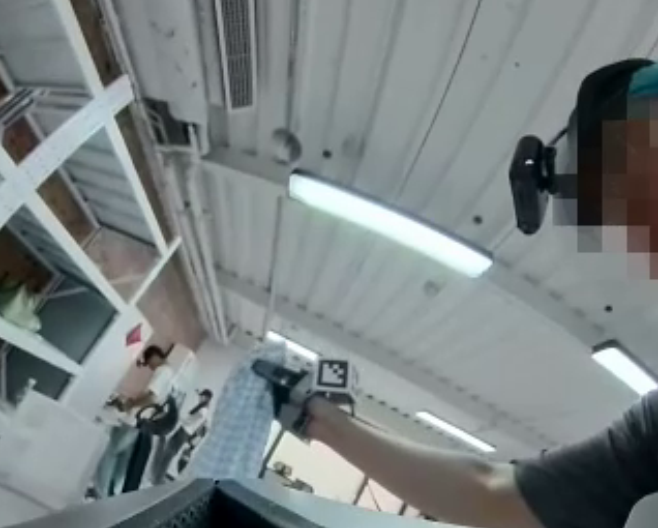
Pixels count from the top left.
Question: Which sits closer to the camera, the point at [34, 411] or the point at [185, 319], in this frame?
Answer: the point at [34, 411]

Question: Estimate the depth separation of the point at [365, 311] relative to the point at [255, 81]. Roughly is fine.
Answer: around 1.8 meters

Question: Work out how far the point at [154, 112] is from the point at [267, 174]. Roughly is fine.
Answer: around 0.9 meters

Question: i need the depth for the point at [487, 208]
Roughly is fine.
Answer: around 2.1 meters

